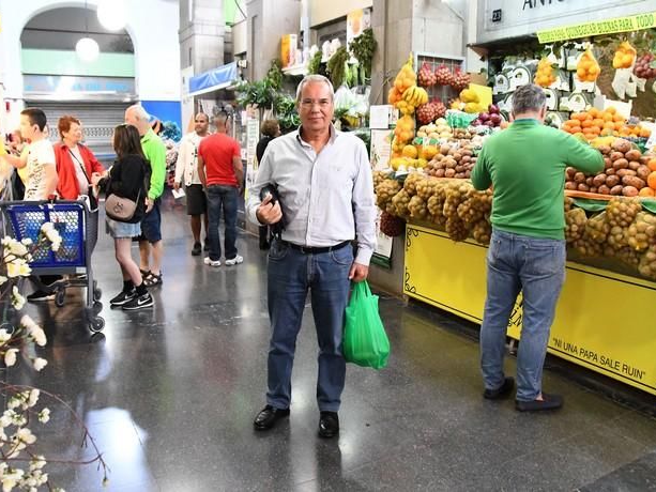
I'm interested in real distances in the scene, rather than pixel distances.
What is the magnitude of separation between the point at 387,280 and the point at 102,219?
6691 mm

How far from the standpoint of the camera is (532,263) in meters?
3.16

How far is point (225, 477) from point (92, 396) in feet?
3.98

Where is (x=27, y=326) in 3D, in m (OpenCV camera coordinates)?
(-0.56, 0.15, 1.13)

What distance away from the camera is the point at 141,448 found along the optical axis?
286 centimetres

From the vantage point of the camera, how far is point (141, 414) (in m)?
3.20

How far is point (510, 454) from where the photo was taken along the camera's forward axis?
2831 mm

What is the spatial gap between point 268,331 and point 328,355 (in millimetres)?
1654

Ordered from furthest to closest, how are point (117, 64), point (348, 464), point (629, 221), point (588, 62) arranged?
point (117, 64) > point (588, 62) > point (629, 221) > point (348, 464)

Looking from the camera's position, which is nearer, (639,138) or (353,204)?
(353,204)

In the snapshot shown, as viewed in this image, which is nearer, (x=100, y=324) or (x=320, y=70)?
(x=100, y=324)

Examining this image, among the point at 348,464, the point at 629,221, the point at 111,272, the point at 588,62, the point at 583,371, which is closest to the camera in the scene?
the point at 348,464

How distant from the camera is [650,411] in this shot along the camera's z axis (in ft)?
10.8

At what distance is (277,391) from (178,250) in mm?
4828

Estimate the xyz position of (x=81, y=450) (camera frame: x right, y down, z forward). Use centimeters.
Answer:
(-114, 95, 282)

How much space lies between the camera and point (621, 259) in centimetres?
333

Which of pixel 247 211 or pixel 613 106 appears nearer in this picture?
pixel 247 211

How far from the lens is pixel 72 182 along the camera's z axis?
515cm

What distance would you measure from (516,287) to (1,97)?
10.8m

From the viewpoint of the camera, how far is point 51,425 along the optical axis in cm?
306

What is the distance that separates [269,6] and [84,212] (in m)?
5.27

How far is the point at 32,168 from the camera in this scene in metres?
4.77

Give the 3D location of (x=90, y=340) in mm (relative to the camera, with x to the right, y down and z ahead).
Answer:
(-1687, 673, 4307)
